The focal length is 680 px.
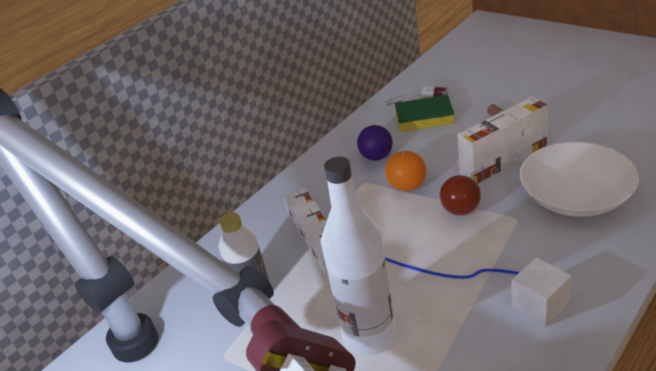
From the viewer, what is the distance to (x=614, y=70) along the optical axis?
4.584ft

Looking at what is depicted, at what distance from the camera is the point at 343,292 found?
0.866 metres

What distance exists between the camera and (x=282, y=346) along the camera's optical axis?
2.322 ft

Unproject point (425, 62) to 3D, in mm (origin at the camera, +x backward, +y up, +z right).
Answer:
(-1552, 281, 222)

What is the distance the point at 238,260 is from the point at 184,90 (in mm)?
468

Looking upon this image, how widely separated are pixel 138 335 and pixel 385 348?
1.174 ft

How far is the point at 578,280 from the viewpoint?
38.57 inches

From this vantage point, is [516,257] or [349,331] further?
[516,257]

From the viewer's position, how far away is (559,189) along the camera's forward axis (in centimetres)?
113.3

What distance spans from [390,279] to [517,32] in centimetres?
82.3

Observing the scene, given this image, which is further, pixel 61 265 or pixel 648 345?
pixel 648 345

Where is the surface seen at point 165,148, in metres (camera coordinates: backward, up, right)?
(-1.327, 0.071, -0.317)

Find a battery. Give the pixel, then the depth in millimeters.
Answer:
[433,91], 1405 millimeters

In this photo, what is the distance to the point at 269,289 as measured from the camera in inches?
34.46

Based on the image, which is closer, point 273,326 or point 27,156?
point 273,326

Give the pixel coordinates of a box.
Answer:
[308, 222]

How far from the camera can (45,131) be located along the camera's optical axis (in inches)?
44.14

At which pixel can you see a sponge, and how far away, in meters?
[424, 113], 1.339 meters

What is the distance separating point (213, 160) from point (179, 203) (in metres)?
0.118

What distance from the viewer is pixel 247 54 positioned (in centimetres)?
142.5
